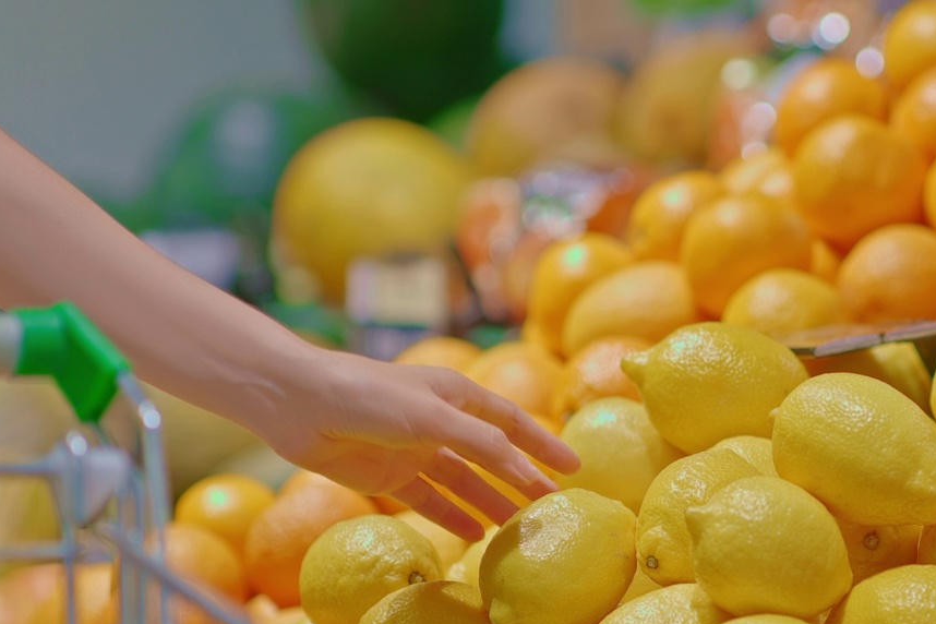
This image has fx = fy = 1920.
[request] What's the distance to the lemon at column 714, row 383 from the camera position? Give it in cm.
[reply] 92.4 cm
[request] What is the true 3D distance from the lemon at column 714, row 383 to the orange fruit at column 296, row 532? Give it in cm.
[reply] 28.2 cm
[request] Edge to edge, how wide is the lemon at column 714, row 383? Give it in cm.
[reply] 5.8 cm
[request] Can you tell how far the orange citrus fruit at column 900, row 276 is from the camera? Give it in cm.
[reply] 112.2 cm
